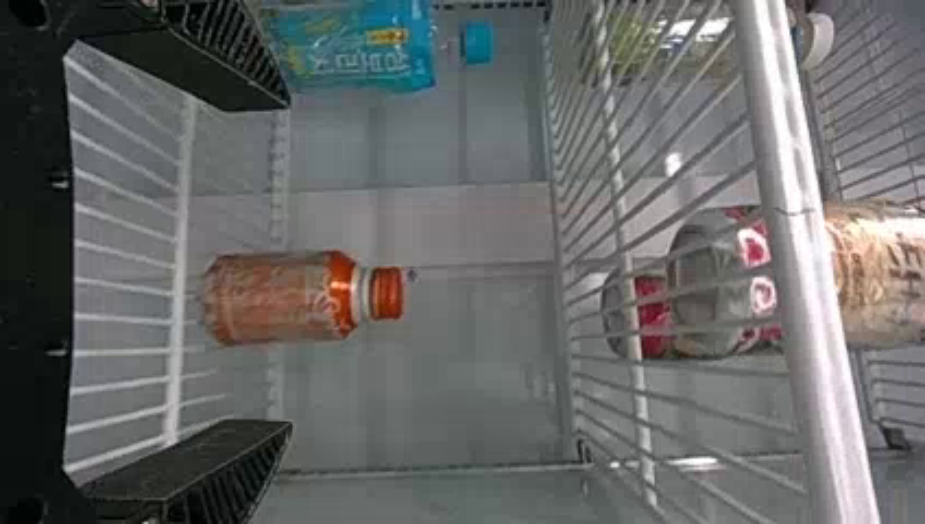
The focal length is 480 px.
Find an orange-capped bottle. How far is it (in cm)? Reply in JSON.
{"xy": [280, 298], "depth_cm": 30.6}
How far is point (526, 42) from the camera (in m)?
0.535
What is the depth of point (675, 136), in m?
0.214
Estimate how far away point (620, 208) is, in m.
0.305
